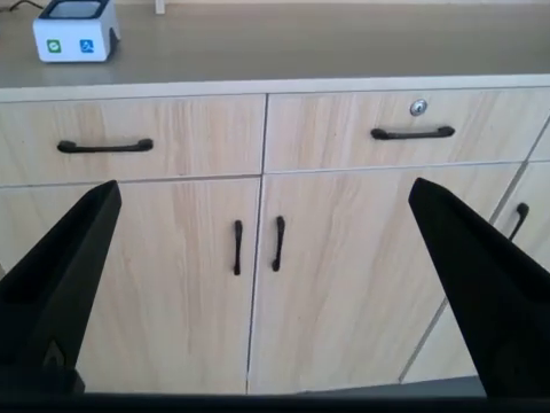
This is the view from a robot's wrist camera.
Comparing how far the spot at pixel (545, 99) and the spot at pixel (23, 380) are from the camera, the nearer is the spot at pixel (23, 380).
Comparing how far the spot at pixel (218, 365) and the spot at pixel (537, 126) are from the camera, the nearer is the spot at pixel (537, 126).
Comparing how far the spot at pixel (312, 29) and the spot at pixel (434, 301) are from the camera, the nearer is the spot at pixel (312, 29).
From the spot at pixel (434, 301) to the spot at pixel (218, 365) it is 0.569m.
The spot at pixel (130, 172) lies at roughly 0.552m from the camera.
